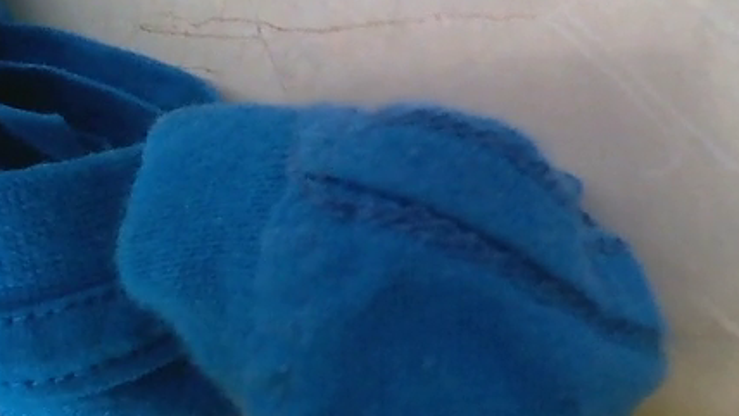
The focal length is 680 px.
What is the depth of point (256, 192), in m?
0.068
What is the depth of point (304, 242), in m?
0.063
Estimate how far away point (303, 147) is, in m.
0.070
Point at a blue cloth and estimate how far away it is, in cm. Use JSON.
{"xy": [434, 344], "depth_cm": 5.9}
